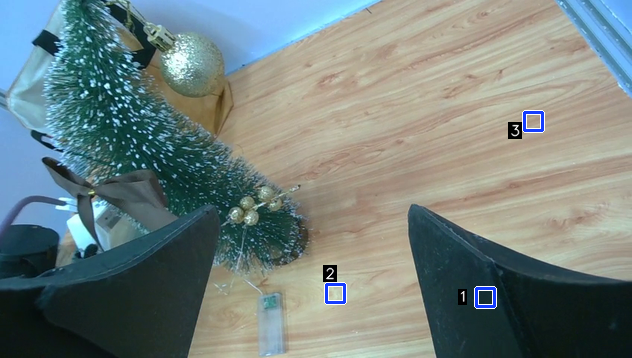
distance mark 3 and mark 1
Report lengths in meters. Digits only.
0.412

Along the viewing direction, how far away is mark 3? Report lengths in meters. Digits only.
0.403

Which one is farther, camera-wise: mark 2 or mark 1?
mark 2

